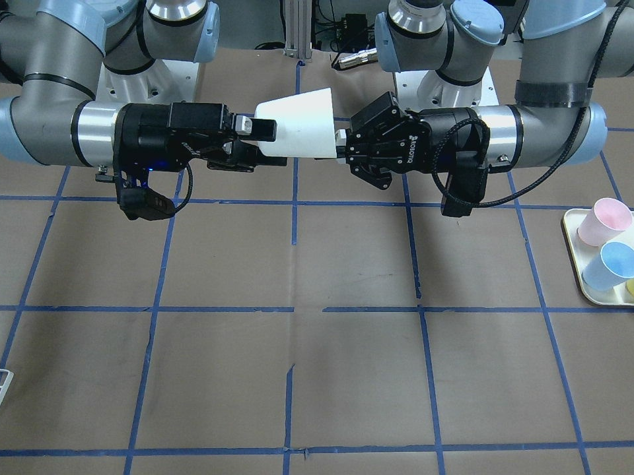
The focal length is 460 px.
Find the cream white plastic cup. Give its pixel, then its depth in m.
(306, 128), 0.481 m
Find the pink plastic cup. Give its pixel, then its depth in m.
(608, 217), 0.934 m
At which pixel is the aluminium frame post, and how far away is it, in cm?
(297, 13), 109.2 cm
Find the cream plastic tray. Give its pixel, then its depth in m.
(580, 252), 0.939 m
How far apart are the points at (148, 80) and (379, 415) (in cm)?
85.7
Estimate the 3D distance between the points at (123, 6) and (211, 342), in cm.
65.9
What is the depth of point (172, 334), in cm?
82.0
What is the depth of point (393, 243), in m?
0.937
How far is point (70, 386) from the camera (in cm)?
76.7
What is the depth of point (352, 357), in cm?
80.9
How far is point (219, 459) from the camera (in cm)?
72.0
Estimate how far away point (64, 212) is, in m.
0.934
